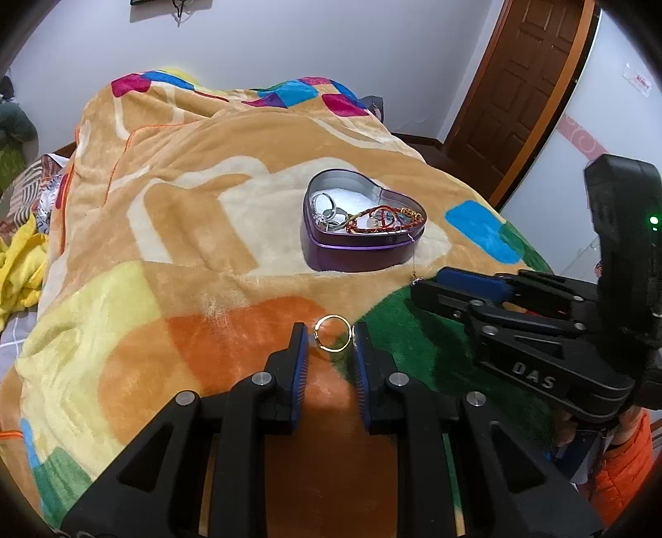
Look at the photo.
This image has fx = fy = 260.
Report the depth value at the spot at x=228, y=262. 16.6 centimeters
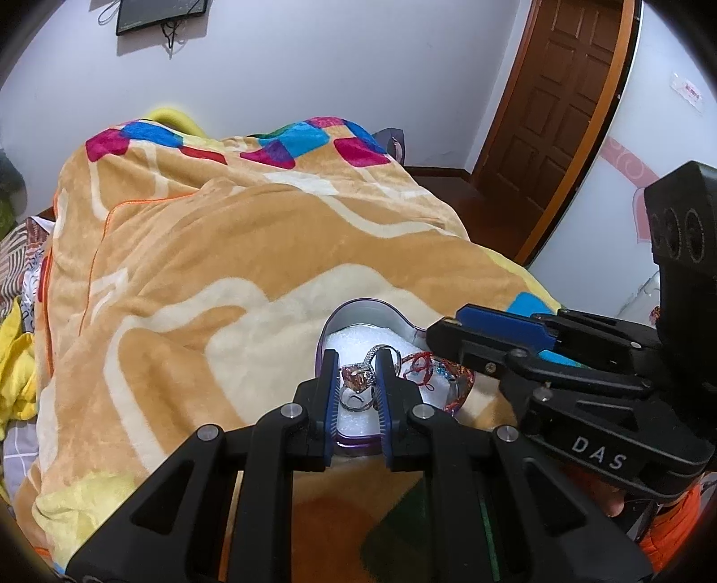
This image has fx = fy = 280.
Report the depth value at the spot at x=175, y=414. 12.7 centimeters
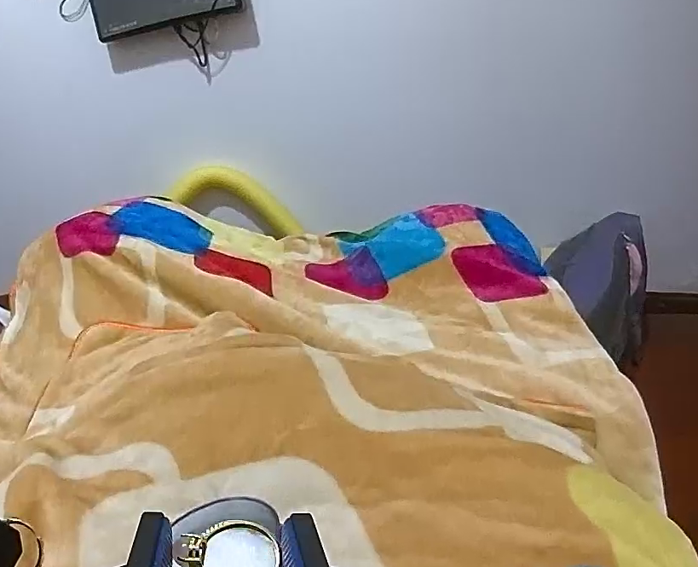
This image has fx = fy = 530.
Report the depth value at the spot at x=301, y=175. 146.2 centimeters
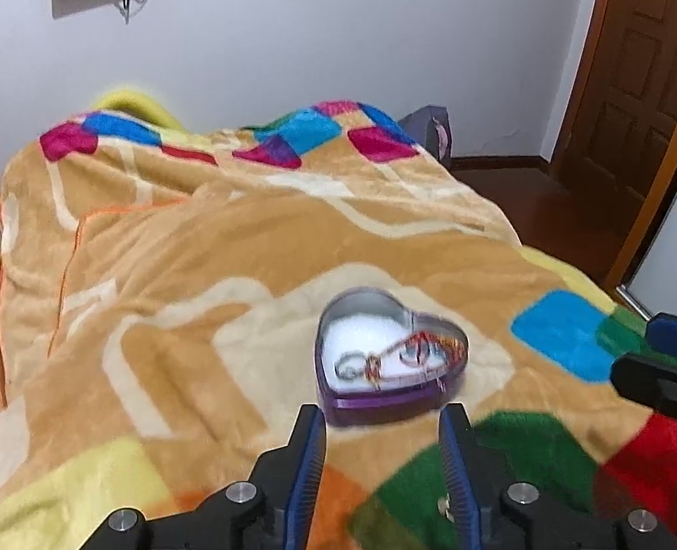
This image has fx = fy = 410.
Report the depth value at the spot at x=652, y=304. 100.6 centimeters
